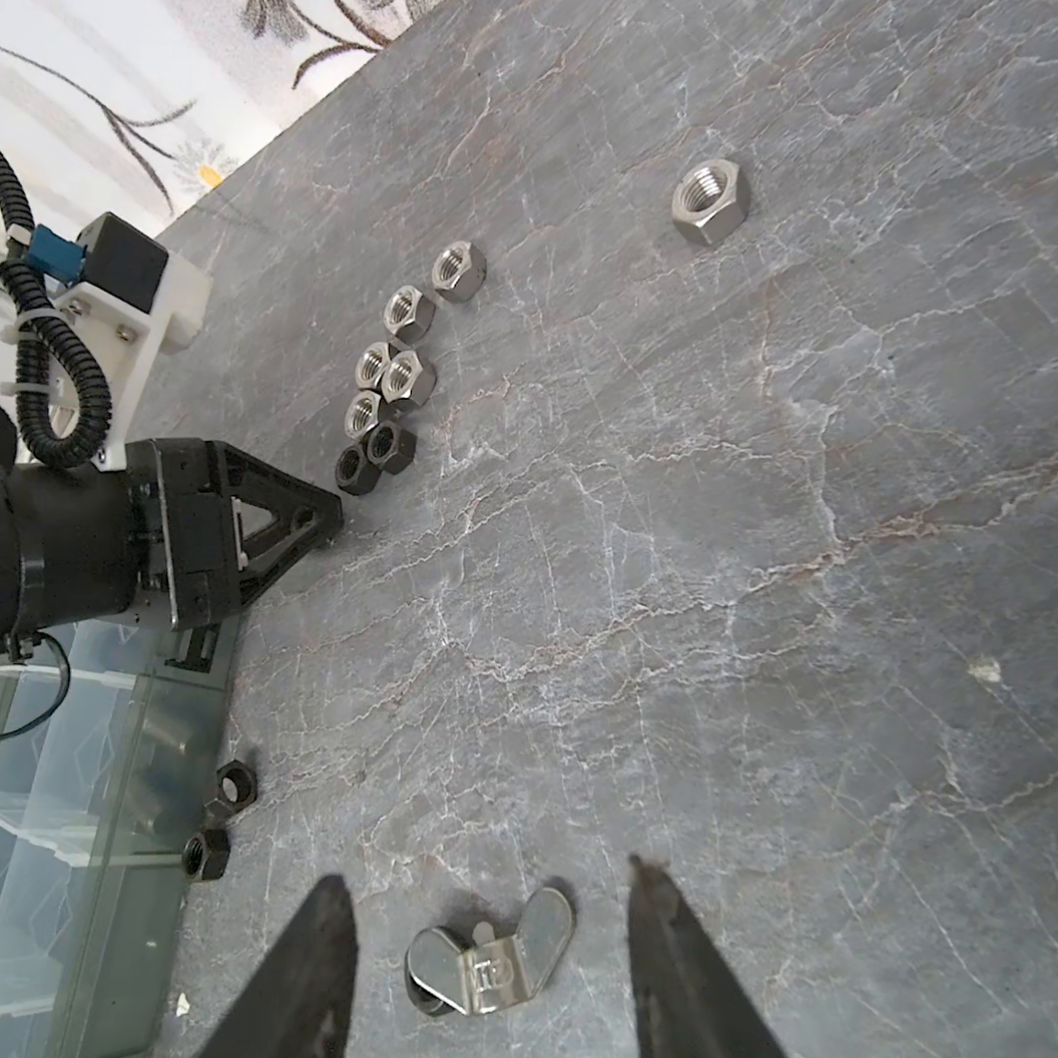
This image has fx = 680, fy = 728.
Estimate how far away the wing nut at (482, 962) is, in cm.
21.7
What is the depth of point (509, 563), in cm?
26.1
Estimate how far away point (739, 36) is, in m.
0.265
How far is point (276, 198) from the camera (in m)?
0.499
